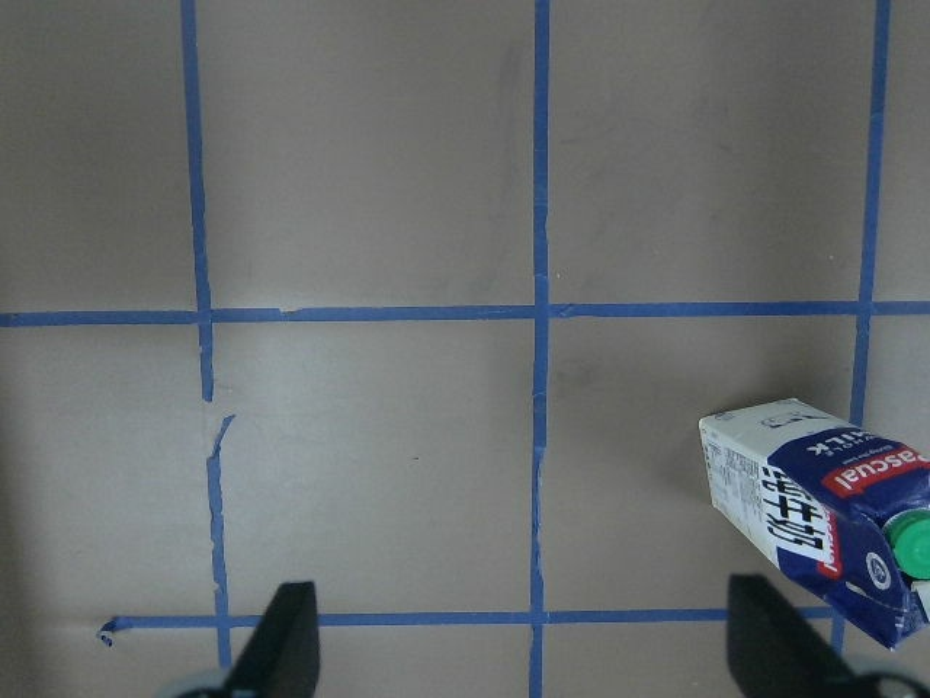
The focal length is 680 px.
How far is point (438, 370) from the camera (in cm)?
49.8
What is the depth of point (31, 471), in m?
0.50
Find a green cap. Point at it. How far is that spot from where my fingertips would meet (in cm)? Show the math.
Where the fingertips would meet: pixel (518, 594), depth ≈ 16.0 cm
Green cap: pixel (908, 530), depth ≈ 32.1 cm
Ahead = object depth - fingertip depth = 32.1 - 16.0 = 16.1 cm
Right of the fingertips ≈ 19.9 cm
Down from the fingertips ≈ 2.8 cm
Total distance = sqrt(ahead^2 + right^2 + down^2) = sqrt(16.1^2 + 19.9^2 + 2.8^2) = 25.7 cm
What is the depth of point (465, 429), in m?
0.51
